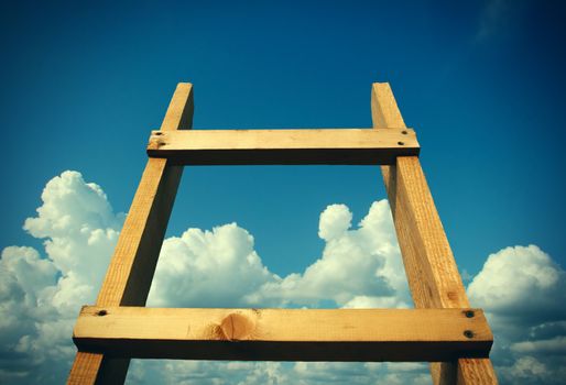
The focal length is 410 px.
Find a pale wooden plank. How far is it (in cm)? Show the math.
Position in the image: (284, 333)
Opposite edges: (76, 330), (489, 337)
Size in pixels = sqrt((489 - 76)^2 + (337 - 330)^2) = 413 px
Actual size ≈ 48.7 cm
Depth = focal length * actual size / size in pixels = 410 * 48.7 / 413 = 48.3 cm
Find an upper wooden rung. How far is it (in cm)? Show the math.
Position in the image: (284, 145)
Opposite edges: (148, 147), (418, 145)
Size in pixels = sqrt((418 - 148)^2 + (147 - 145)^2) = 270 px
Actual size ≈ 49.3 cm
Depth = focal length * actual size / size in pixels = 410 * 49.3 / 270 = 74.9 cm
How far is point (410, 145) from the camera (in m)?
0.703
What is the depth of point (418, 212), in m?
0.612
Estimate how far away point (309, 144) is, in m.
0.736
